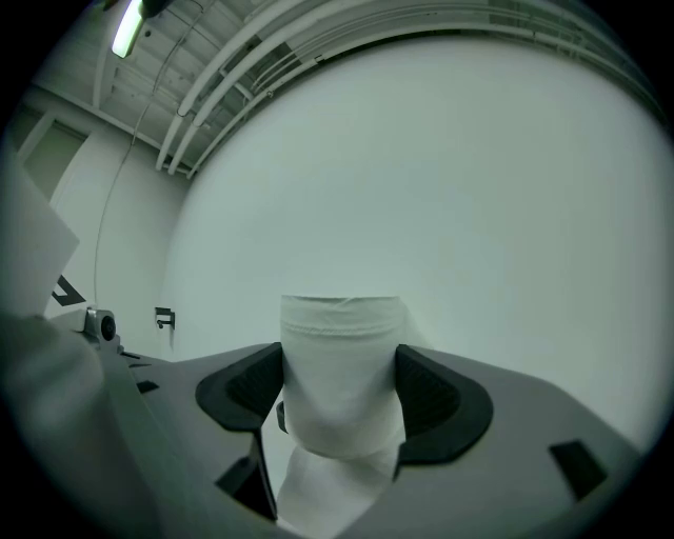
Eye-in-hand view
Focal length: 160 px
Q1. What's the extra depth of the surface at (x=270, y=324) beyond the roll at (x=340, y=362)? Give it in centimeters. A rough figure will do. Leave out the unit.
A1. 19

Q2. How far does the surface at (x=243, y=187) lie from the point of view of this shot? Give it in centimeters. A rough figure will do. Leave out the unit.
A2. 45

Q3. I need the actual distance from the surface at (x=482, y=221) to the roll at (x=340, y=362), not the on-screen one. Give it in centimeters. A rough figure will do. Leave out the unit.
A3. 21

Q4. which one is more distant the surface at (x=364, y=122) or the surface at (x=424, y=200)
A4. surface at (x=364, y=122)

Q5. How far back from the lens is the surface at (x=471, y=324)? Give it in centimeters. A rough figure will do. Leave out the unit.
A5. 14

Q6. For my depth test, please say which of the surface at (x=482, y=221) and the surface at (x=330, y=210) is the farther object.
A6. surface at (x=330, y=210)

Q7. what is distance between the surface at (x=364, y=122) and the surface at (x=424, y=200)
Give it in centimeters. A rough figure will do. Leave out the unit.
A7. 25

